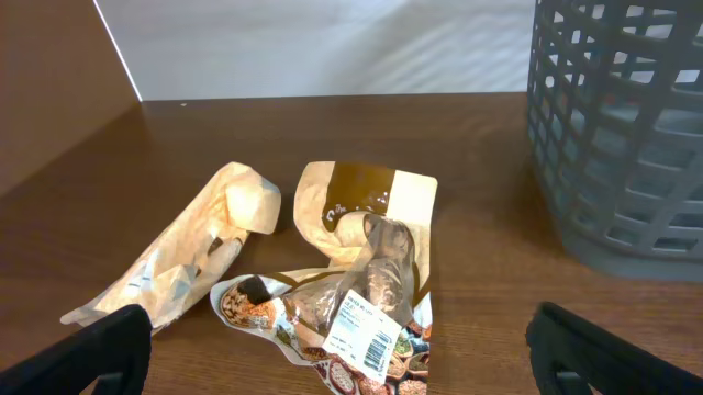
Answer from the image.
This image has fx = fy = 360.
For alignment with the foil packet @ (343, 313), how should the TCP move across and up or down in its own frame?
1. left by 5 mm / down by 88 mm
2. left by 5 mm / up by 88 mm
1.
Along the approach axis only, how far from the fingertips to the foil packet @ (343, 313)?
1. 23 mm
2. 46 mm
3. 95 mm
3.
